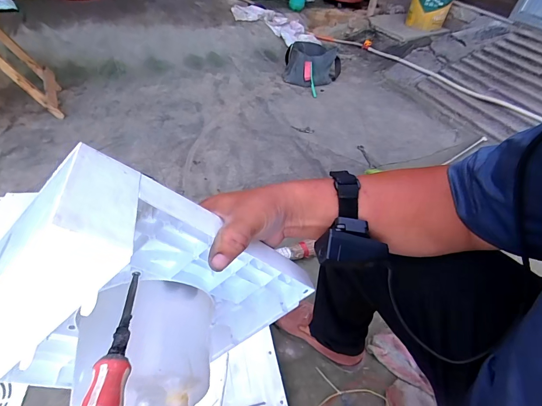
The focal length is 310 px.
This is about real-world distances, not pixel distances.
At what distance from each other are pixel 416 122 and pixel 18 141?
1.718 metres

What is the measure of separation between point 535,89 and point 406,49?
2.404 feet

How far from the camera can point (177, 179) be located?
3.766ft

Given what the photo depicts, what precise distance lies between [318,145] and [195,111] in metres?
0.616

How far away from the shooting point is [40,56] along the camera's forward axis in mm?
1577

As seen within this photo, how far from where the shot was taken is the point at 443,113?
5.001ft

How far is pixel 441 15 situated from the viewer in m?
1.850

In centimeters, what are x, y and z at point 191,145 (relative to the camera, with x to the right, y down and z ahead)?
(-33.7, -24.6, 132.0)

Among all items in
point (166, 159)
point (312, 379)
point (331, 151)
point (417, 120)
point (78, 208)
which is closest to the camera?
point (78, 208)

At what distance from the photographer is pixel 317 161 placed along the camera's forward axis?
4.197ft

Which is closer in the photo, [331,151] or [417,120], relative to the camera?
[331,151]

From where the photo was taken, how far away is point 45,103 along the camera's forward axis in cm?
127.2

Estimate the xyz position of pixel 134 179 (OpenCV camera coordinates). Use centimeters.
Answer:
(-9.7, -1.6, 22.0)

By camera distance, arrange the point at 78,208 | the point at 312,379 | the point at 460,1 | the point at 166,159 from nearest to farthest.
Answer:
the point at 78,208 < the point at 312,379 < the point at 166,159 < the point at 460,1

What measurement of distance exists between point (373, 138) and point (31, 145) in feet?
4.680

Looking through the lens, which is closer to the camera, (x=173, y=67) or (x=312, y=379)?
(x=312, y=379)

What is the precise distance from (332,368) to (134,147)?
1090 millimetres

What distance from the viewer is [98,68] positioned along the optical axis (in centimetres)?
168.5

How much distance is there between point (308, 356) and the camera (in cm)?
74.4

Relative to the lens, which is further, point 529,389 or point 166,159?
point 166,159

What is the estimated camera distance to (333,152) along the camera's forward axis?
1344mm

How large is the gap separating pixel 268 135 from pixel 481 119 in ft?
3.353

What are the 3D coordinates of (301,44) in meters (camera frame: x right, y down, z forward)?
(0.166, -0.858, 1.684)
